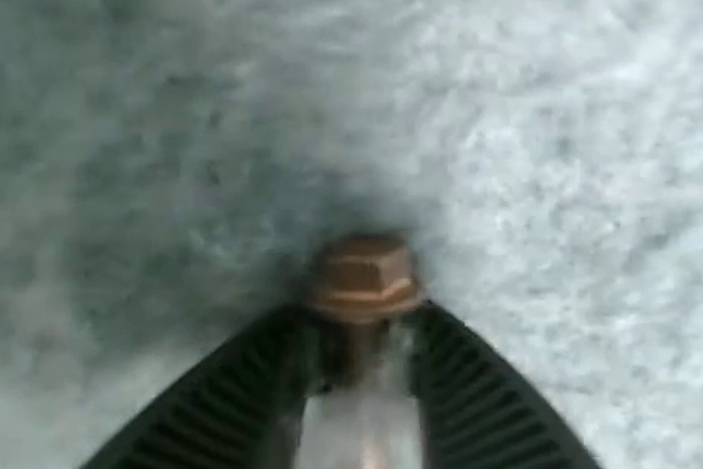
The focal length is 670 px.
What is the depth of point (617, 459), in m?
0.129
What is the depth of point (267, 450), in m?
0.090
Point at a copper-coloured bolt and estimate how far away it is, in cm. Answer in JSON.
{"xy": [365, 277], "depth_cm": 11.2}
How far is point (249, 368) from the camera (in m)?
0.102
